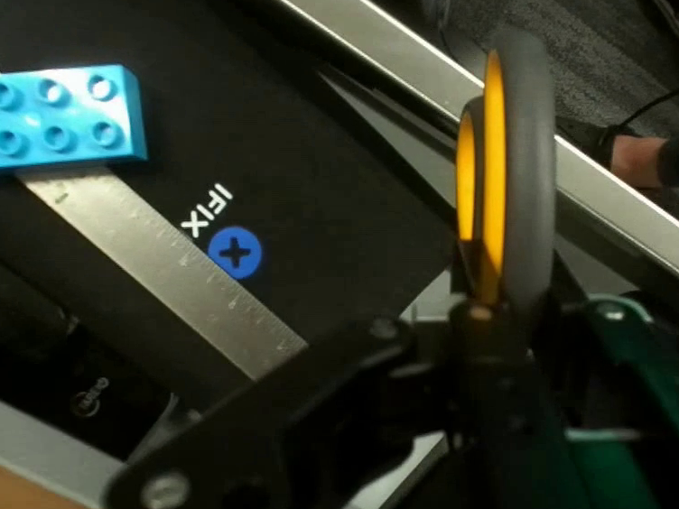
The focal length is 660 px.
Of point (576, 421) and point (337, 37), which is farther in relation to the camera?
point (337, 37)

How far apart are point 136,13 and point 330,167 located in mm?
104

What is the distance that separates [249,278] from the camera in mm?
296

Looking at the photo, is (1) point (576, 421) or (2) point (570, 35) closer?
(1) point (576, 421)

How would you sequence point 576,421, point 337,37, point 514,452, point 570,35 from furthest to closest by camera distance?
point 570,35
point 337,37
point 576,421
point 514,452

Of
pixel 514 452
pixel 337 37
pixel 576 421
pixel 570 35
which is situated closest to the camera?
pixel 514 452

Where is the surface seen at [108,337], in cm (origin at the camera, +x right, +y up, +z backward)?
(-9.8, -3.6, -29.3)

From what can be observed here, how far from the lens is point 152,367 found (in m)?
0.293

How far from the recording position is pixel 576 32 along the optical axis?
1170mm

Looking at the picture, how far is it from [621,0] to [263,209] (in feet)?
3.703

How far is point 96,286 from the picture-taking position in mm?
292

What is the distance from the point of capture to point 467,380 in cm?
9.7

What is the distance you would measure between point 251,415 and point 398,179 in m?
0.212

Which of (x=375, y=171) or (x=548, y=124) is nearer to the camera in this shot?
(x=548, y=124)

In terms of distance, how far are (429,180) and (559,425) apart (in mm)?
220

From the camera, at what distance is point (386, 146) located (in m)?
0.296

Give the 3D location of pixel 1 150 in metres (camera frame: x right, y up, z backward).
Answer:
(-0.130, 0.040, -0.269)

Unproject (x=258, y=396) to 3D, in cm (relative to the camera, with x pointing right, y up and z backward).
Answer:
(-1.2, -2.2, -10.2)

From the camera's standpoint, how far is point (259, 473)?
0.087m

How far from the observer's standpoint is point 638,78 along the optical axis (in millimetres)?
1184

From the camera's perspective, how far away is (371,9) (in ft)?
0.830

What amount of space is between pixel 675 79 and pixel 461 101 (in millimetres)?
1127

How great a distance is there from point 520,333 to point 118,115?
0.209 meters
